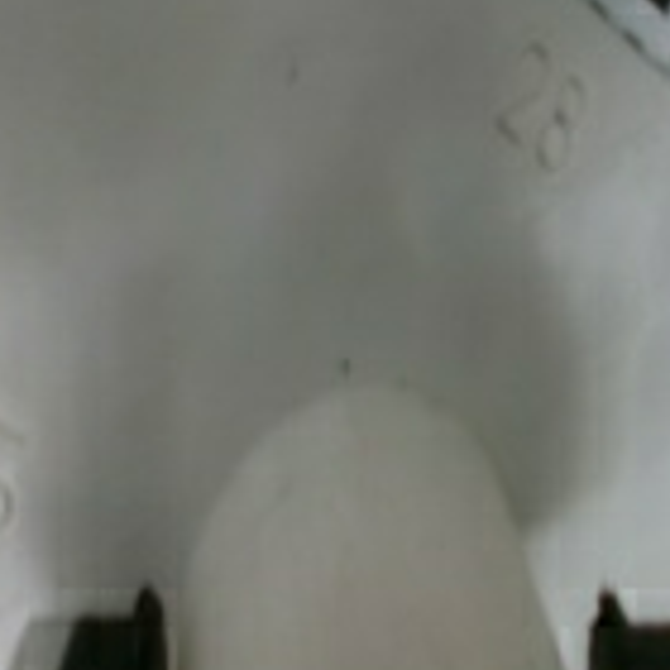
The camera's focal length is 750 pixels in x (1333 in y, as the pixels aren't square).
How far away does point column 557, row 232 sit from the point where this was shot?
Answer: Around 9.4 centimeters.
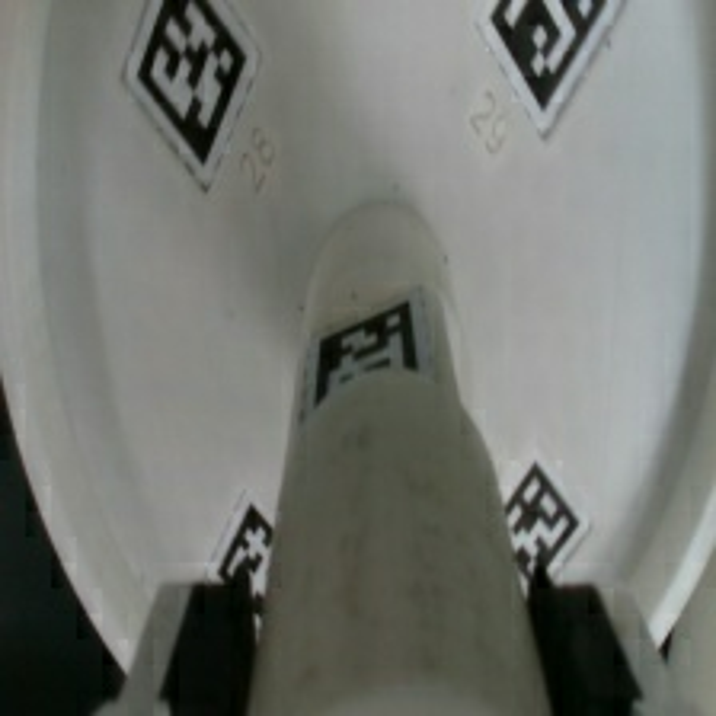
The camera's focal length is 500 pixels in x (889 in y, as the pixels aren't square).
How far away does point column 254, row 183 sit from the point where this was shot?
Answer: Around 13.5 centimeters.
